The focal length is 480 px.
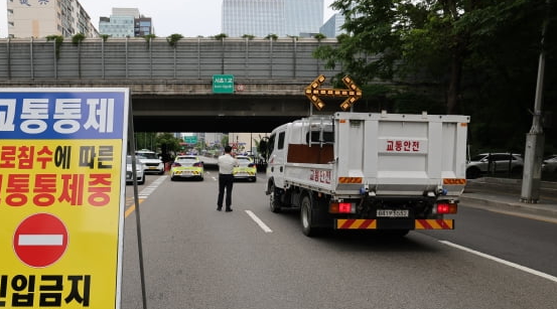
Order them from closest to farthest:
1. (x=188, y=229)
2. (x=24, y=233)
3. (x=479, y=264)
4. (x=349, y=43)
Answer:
(x=24, y=233) → (x=479, y=264) → (x=188, y=229) → (x=349, y=43)

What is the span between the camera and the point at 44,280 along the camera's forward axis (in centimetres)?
317

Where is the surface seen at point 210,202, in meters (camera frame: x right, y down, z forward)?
(-2.04, 1.44, 14.39)

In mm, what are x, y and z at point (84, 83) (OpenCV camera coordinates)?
(-13265, -4877, 33117)

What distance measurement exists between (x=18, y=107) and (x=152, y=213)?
27.7ft

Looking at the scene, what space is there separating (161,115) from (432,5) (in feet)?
67.8

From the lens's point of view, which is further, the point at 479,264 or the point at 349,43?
the point at 349,43

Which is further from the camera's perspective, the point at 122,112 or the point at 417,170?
the point at 417,170

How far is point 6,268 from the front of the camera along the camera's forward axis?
3182 millimetres

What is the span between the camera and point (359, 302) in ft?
15.4

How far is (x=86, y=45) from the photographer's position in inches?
1341

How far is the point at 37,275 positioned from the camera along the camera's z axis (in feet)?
10.4

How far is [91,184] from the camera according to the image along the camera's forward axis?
132 inches

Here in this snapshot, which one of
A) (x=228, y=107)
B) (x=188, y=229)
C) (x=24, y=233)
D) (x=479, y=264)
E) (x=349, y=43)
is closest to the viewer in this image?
(x=24, y=233)

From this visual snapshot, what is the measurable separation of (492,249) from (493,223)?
10.8 feet

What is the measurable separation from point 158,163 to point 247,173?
7.75 metres

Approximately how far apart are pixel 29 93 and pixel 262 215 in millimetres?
8281

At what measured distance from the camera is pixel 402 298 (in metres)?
4.84

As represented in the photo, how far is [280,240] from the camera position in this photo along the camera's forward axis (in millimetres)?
8127

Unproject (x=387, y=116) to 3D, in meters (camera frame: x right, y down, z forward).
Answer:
(1.63, -0.57, 7.22)

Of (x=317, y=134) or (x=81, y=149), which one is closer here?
(x=81, y=149)

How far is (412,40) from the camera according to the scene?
1803 cm

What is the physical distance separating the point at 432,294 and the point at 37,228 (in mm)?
3793
